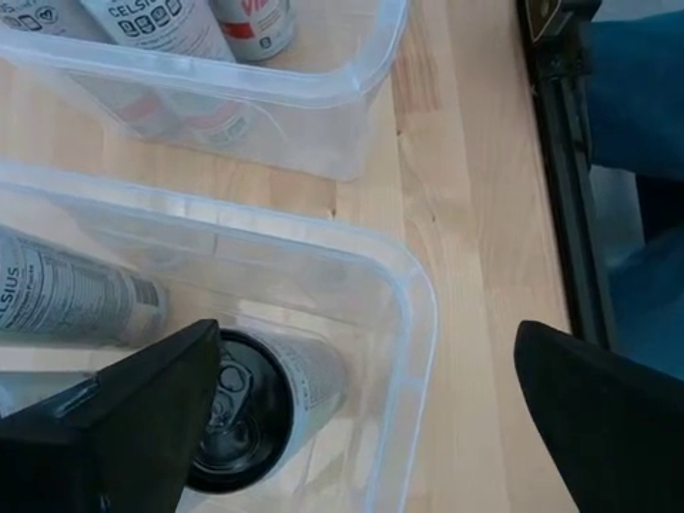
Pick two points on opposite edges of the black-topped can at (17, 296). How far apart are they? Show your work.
True size: about 5.2 cm
Edges: (16, 343), (19, 232)
Size in pixels = sqrt((19 - 16)^2 + (343 - 232)^2) = 111 px
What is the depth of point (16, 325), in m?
0.207
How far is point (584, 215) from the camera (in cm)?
30.2
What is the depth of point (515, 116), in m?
0.330
